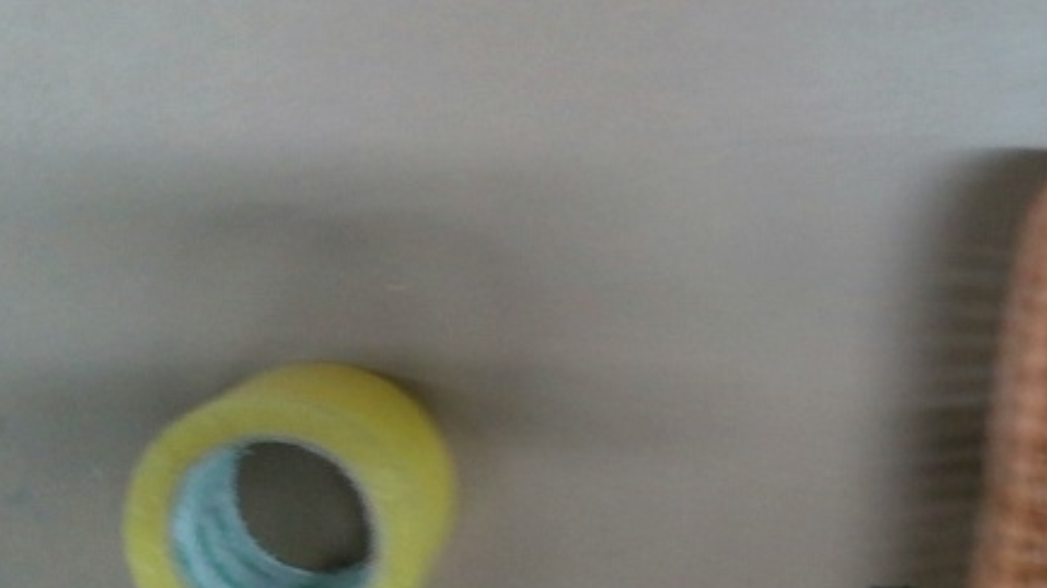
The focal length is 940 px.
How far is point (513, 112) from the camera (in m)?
0.35
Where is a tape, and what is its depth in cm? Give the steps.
Location: (201, 572)
Endpoints: (129, 496), (449, 529)
Apparent span = √((449 − 129)² + (529 − 496)²) = 322 px
Real span ≈ 11.5 cm
Distance from the camera = focal length × real span ÷ apparent span = 940 × 11.5 ÷ 322 = 33.6 cm
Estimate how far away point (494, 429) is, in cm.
37.4
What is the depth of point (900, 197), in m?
0.35
